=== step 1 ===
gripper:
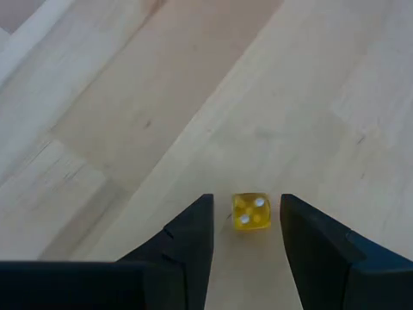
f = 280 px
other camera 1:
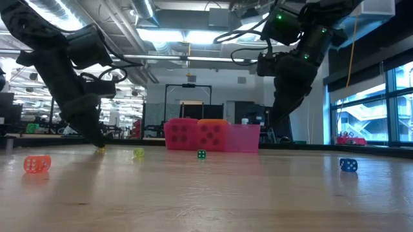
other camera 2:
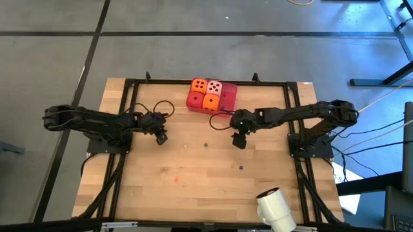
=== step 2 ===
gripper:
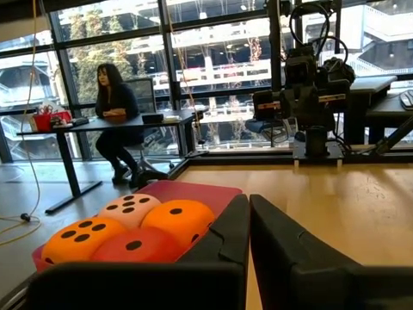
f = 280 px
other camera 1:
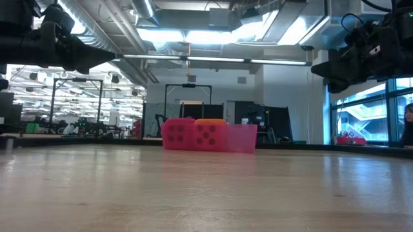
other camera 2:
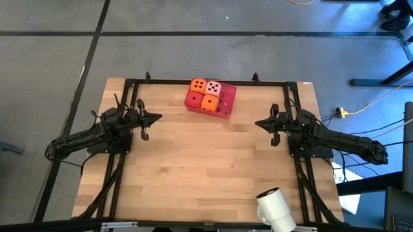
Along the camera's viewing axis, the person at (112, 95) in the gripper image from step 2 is 2298 mm out.
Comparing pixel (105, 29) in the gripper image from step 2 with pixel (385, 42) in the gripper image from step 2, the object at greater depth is pixel (105, 29) in the gripper image from step 2.
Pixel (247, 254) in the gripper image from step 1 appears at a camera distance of 116 mm.
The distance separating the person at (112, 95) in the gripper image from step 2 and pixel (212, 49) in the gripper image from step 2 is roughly 1046 mm.
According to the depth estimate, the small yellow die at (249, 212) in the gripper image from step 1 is 112 mm from the camera.
